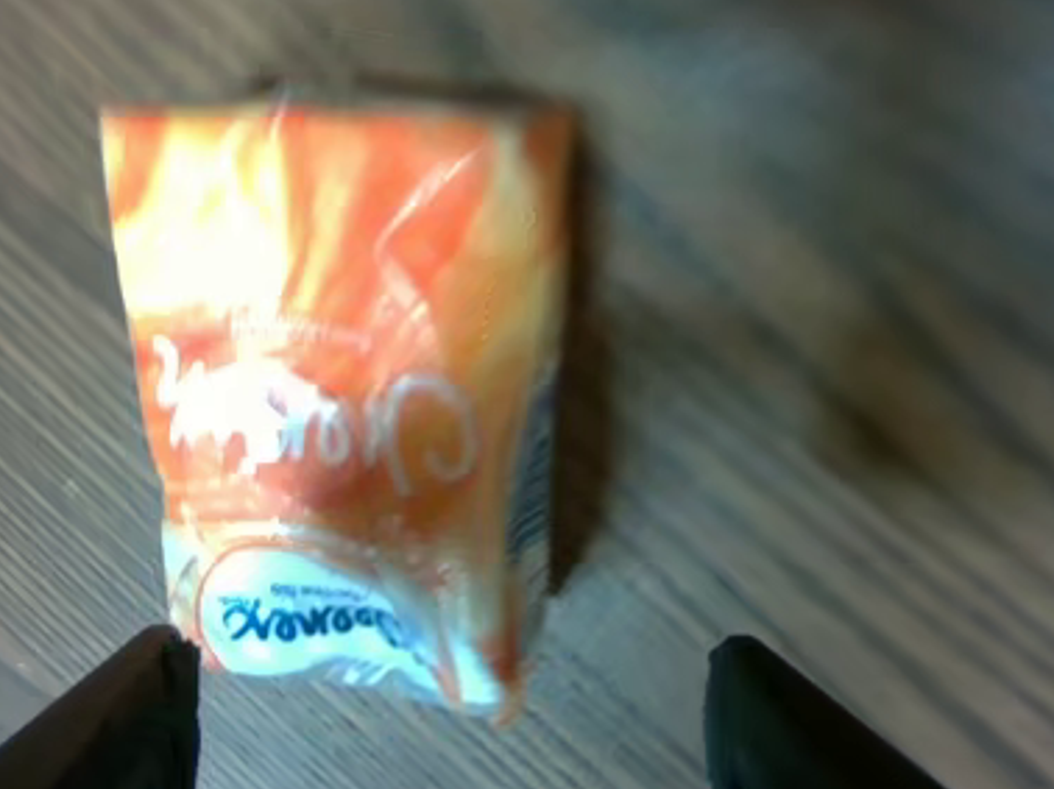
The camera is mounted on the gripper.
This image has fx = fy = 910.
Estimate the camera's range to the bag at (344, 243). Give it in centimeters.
Around 9.6 cm

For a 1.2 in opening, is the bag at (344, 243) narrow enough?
No

